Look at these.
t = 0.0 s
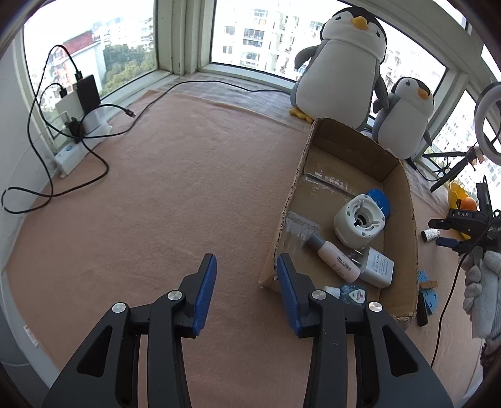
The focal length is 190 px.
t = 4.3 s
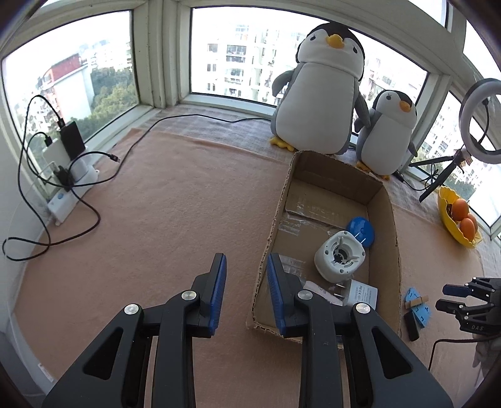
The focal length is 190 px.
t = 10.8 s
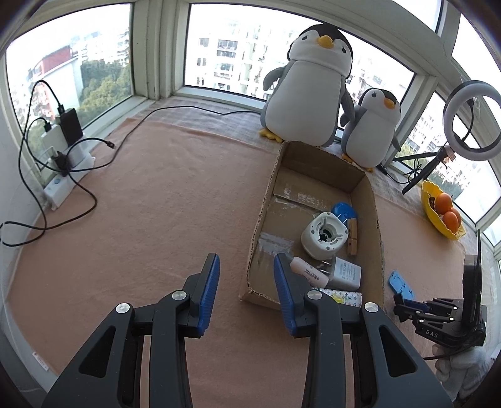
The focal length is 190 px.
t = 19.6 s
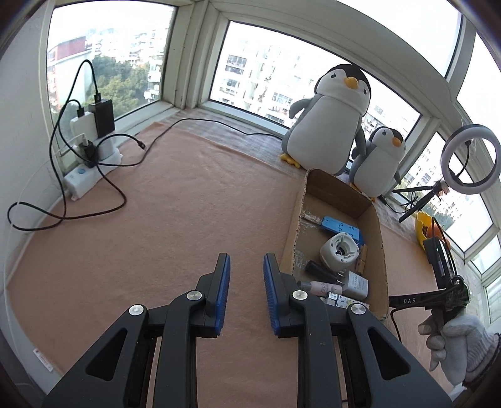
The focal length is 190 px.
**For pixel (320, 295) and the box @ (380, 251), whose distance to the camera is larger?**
The box @ (380, 251)

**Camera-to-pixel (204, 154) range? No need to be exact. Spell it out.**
Thirty-nine centimetres

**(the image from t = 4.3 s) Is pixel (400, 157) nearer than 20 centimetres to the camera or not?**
No

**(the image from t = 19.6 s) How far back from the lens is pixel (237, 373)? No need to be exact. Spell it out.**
Sixteen centimetres

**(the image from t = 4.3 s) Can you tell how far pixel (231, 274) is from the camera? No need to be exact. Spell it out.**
Twenty-two centimetres

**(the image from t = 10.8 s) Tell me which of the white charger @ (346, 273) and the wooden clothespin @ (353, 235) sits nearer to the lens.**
The white charger

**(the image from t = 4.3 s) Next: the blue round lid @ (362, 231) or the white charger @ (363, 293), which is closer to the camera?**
The white charger

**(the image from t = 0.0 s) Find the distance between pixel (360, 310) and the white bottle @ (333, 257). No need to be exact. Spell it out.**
Twelve centimetres

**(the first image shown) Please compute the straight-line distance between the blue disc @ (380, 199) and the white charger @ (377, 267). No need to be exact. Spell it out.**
Twelve centimetres

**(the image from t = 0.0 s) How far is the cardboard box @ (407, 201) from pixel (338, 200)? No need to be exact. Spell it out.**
Eleven centimetres

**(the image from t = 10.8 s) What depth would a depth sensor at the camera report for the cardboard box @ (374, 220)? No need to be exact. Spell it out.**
Twenty-four centimetres

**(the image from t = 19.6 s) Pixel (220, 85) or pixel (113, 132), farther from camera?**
Pixel (220, 85)

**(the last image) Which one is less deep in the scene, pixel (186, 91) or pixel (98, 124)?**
Pixel (98, 124)

